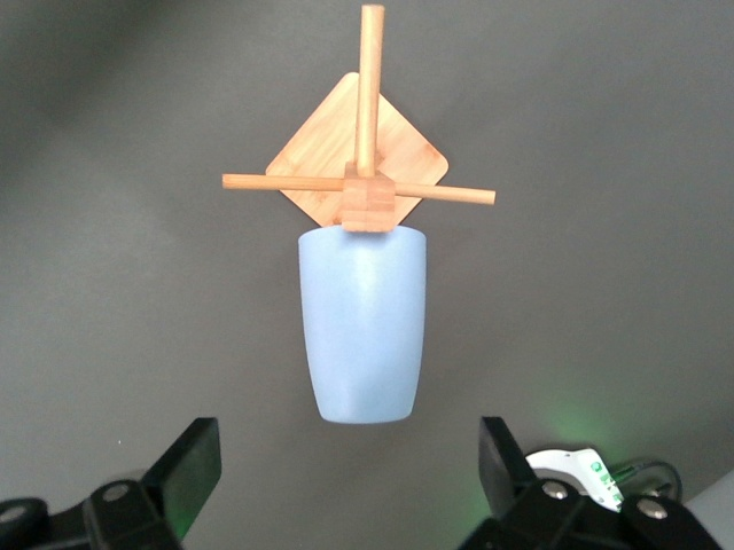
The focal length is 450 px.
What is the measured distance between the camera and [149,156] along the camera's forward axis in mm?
520

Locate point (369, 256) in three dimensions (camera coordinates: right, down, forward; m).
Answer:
(0.000, -0.011, 0.235)

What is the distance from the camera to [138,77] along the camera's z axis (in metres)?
0.50

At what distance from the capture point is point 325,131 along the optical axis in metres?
0.51

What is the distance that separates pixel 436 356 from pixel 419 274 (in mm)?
371

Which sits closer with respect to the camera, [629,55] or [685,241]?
[629,55]

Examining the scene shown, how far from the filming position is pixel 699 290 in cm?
59.5

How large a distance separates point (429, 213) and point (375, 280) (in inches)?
13.21

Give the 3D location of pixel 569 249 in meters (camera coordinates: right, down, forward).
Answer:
(0.257, -0.036, 0.572)

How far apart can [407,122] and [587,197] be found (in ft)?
0.81

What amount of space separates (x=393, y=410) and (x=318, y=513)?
0.51 m

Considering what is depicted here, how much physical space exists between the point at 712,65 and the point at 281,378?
65.8 cm

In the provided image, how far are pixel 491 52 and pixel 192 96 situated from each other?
0.35 m

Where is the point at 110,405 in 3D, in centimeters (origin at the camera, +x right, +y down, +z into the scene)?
(-35.6, 17.6, 60.2)

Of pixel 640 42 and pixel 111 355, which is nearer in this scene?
pixel 640 42

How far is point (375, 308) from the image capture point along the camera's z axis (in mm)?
235

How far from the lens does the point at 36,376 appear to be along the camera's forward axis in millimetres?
587

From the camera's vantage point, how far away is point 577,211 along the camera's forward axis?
22.03 inches

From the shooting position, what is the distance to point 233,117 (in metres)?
0.51

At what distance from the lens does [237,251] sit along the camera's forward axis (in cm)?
55.5

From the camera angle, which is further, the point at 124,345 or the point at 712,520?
the point at 712,520

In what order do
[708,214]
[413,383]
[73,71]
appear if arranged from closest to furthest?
[413,383]
[73,71]
[708,214]

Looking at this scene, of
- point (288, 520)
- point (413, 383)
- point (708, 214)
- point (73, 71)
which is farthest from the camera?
point (288, 520)
